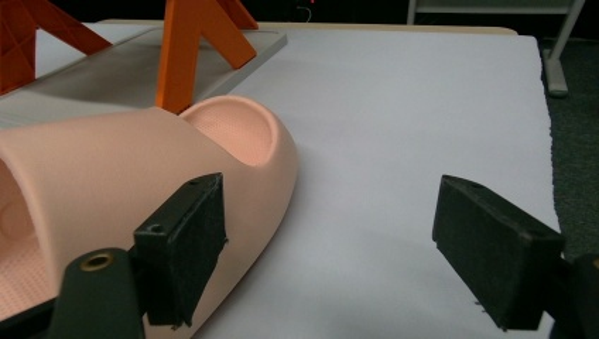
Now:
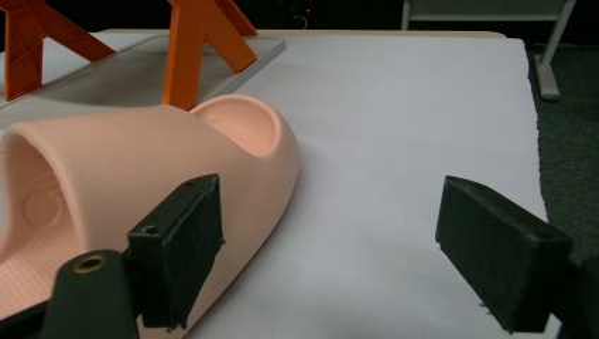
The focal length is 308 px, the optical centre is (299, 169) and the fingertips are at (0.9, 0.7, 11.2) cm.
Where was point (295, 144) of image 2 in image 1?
[293, 148]
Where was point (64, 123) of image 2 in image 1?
[40, 134]
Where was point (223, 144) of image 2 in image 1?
[214, 153]
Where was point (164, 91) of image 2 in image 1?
[158, 89]
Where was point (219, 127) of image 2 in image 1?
[211, 132]
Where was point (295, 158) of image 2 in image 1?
[293, 162]
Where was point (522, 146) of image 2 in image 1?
[531, 145]
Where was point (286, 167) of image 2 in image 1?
[283, 173]
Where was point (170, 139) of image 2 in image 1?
[156, 150]
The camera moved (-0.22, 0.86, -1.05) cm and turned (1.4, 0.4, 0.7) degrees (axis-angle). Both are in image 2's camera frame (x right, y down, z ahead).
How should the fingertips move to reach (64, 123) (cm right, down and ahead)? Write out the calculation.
Same point in image 1: (40, 134)
Lens distortion: small
Corrected for the turn = (40, 134) rotated by (-1.4, -0.4, -0.7) degrees = (37, 145)
Parallax in x = 37 − 64 = -27 px
Pixels from centre = 37 − 299 = -262 px
Depth = (focal length × move right − pixels from centre × move ahead) ÷ parallax = (308 × (-0.22) − (-262) × (-1.05)) ÷ (-27) = (-67.76 − 275.1) ÷ (-27) = -342.86 ÷ (-27) = 12.7 cm
Right of the camera = (x − centre x) × depth ÷ focal length = (64 − 299) × 12.7 ÷ 308 = -9.7 cm
Down from the camera = (y − centre y) × depth ÷ focal length = (123 − 169) × 12.7 ÷ 308 = -1.9 cm
From the fingertips = (right, down, depth) − fingertips = (-9.7, -1.9, 12.7) − (0.9, 0.7, 11.2) = (-10.6, -2.6, 1.5) cm
Would the fingertips close on that exact spot? no
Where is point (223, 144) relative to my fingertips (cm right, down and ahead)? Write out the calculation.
Same point in image 1: (214, 153)
Lens distortion: small
Corrected for the turn = (214, 153) rotated by (-1.4, -0.4, -0.7) degrees = (212, 162)
Parallax in y = 162 − 144 = 18 px
Pixels from centre = 162 − 169 = -7 px
Depth = (focal length × move down − pixels from centre × move ahead) ÷ parallax = (308 × 0.86 − (-7) × (-1.05)) ÷ 18 = (264.88 − 7.35) ÷ 18 = 257.53 ÷ 18 = 14.3 cm
Right of the camera = (x − centre x) × depth ÷ focal length = (223 − 299) × 14.3 ÷ 308 = -3.5 cm
Down from the camera = (y − centre y) × depth ÷ focal length = (144 − 169) × 14.3 ÷ 308 = -1.2 cm
From the fingertips = (right, down, depth) − fingertips = (-3.5, -1.2, 14.3) − (0.9, 0.7, 11.2) = (-4.4, -1.9, 3.1) cm
Would the fingertips close on that exact spot? no
